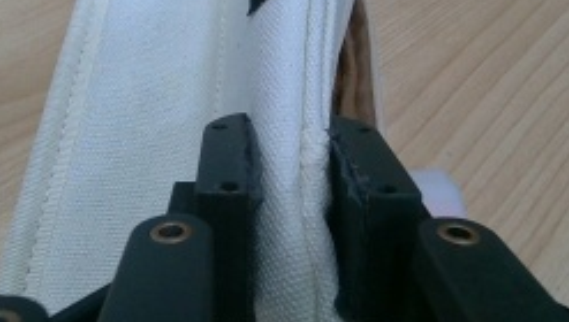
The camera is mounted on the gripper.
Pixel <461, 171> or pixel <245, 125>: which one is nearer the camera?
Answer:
pixel <245, 125>
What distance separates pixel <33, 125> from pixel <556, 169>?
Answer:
0.205 m
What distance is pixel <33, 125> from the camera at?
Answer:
0.167 m
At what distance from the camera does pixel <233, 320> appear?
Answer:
0.085 m
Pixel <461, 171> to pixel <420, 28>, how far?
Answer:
0.073 m
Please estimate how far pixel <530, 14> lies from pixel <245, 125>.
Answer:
0.208 m
